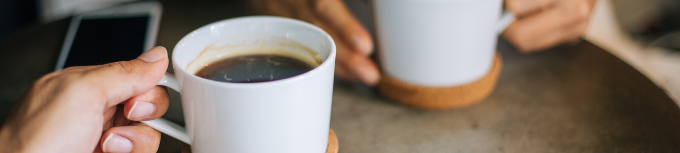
Question: Is the mug rim near column 270, row 82 nearer the camera than the cork coaster near column 441, row 93, or is it the reverse?
Answer: The mug rim is closer.

Question: From the camera's viewpoint, is the point at column 653, row 115 closer in than the mug handle near column 165, row 122? (yes/no)
Answer: No

Question: From the camera's point of view, which is nearer: the point at column 152, row 17 or the black coffee in mug near column 254, row 68?
Answer: Looks like the black coffee in mug near column 254, row 68.

Question: Relative to the camera, is the point at column 81, row 95 nearer than the point at column 647, row 110? (yes/no)
Answer: Yes

Question: Give the 3D distance separating the mug rim near column 270, row 82 and the point at column 647, row 110. Measure in mm.
Answer: Approximately 282 millimetres.

